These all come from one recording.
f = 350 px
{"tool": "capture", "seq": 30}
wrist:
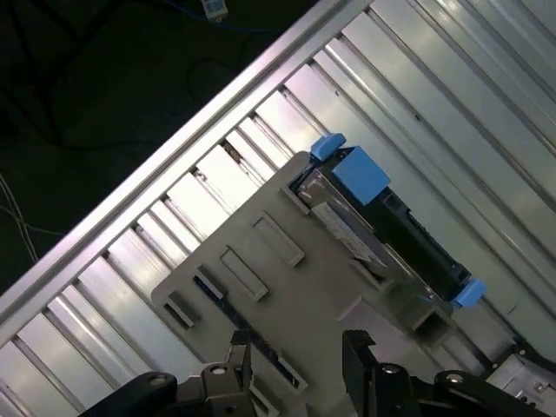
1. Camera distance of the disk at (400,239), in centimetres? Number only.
18.6
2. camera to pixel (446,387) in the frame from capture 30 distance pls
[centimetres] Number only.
10.3
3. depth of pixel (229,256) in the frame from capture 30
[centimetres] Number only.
32.1
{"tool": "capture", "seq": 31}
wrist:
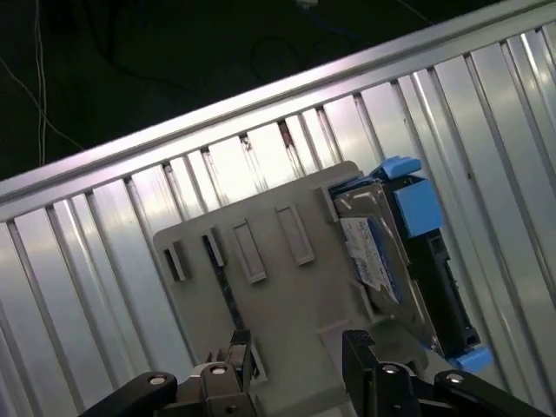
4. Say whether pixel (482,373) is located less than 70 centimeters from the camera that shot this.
yep
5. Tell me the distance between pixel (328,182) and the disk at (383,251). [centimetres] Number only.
12.6
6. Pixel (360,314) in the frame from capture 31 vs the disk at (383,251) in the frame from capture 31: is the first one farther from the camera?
yep
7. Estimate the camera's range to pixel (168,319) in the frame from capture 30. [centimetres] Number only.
30.6
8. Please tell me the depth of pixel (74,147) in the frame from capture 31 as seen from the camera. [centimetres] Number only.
115.3
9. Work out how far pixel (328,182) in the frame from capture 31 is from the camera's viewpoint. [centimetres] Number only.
32.8
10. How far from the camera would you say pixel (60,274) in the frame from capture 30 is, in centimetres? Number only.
33.4
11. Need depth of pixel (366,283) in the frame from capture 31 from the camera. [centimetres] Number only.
29.1
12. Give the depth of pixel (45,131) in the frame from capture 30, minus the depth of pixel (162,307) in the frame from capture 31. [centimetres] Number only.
82.6
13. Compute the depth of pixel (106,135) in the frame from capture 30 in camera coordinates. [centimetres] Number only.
116.1
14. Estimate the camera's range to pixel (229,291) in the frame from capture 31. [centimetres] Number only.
31.9
